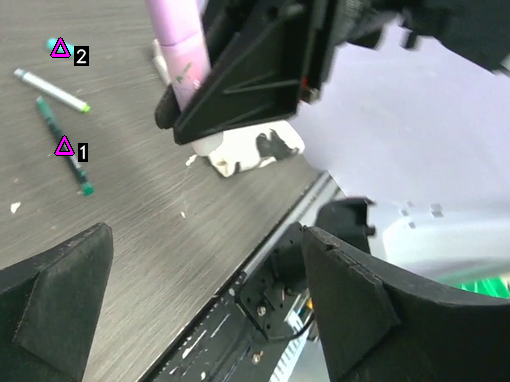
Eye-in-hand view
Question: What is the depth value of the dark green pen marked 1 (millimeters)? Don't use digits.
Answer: Three hundred fifty-seven millimetres

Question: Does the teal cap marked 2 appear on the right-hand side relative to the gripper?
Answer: No

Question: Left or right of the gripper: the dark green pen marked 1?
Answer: Left

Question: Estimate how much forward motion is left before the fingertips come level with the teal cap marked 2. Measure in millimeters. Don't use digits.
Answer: Three hundred sixteen millimetres

